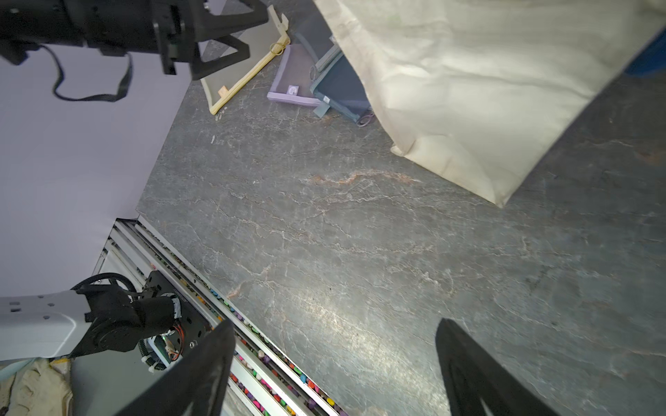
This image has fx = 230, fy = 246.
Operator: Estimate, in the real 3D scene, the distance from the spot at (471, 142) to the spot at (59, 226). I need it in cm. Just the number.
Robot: 79.1
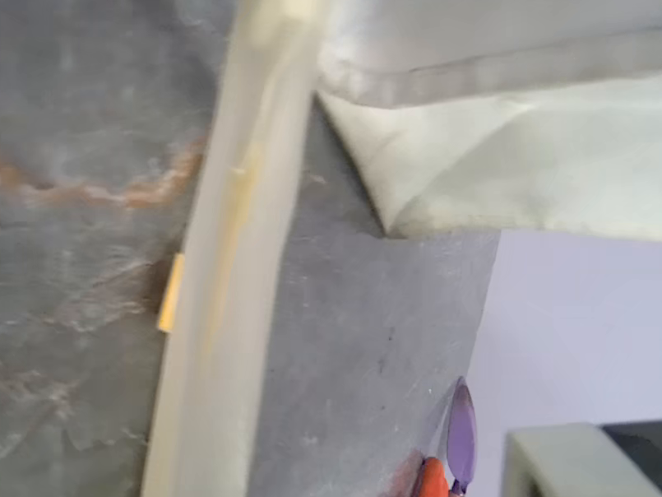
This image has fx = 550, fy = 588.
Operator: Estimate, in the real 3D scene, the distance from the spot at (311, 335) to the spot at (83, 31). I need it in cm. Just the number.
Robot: 17.5
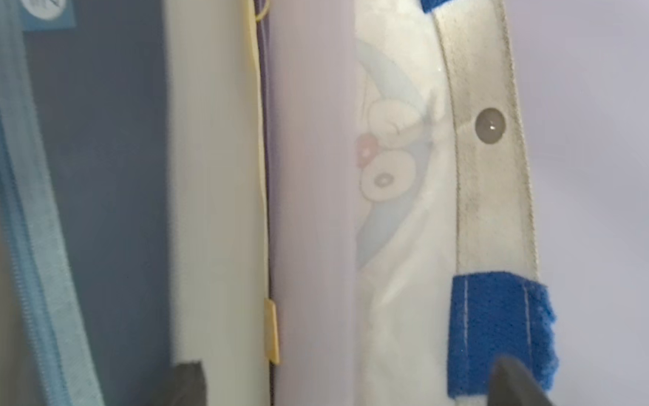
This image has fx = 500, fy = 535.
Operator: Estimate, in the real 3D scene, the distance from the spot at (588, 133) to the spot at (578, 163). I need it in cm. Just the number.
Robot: 3.7
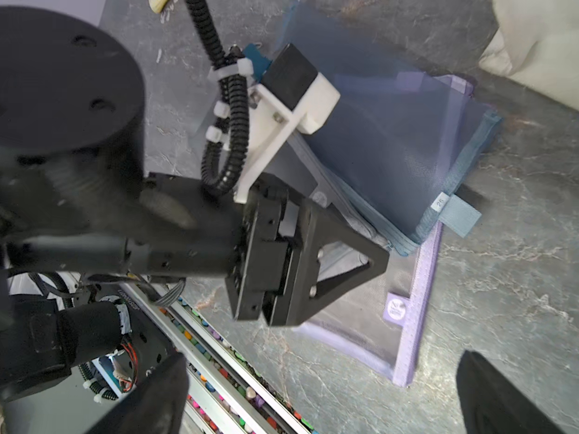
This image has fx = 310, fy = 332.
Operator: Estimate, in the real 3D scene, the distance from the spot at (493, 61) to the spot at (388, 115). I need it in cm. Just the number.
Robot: 8.2
